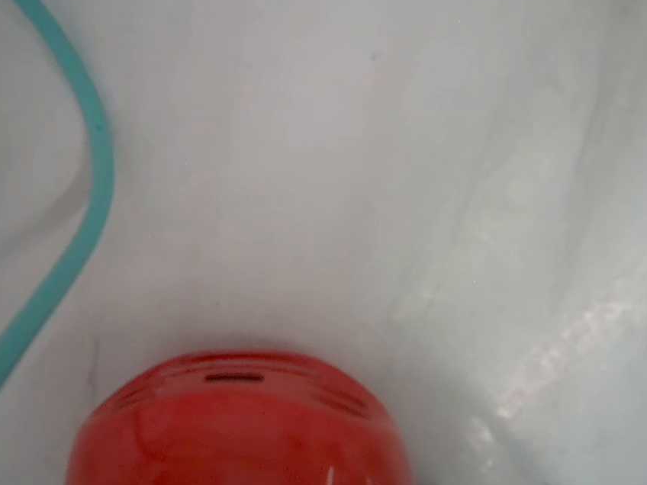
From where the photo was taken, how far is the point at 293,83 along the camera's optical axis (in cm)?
8.9

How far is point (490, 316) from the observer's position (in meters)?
0.095

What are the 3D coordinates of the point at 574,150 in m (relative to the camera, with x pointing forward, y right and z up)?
(0.092, 0.041, 0.014)

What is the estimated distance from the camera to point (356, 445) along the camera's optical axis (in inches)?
3.00

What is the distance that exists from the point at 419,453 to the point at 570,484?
0.090 feet

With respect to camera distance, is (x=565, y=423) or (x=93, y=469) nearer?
(x=93, y=469)

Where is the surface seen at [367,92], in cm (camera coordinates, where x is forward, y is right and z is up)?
(8.9, 0.7, 2.4)

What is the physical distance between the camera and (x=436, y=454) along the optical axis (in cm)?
9.8

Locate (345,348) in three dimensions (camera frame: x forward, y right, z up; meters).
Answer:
(0.095, 0.003, -0.018)

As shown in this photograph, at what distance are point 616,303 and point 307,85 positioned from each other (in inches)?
2.49

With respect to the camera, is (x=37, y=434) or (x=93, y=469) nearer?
(x=93, y=469)

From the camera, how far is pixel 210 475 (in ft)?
0.223

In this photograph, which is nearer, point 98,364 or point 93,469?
point 93,469

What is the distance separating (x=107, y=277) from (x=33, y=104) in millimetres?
32

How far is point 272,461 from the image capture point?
0.070 m

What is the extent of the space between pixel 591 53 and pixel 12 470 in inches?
5.00

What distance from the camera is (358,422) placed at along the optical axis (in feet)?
0.261

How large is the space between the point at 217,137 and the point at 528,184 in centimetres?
5.4

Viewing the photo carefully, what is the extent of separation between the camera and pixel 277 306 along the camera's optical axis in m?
0.093

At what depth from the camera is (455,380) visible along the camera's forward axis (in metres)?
0.096
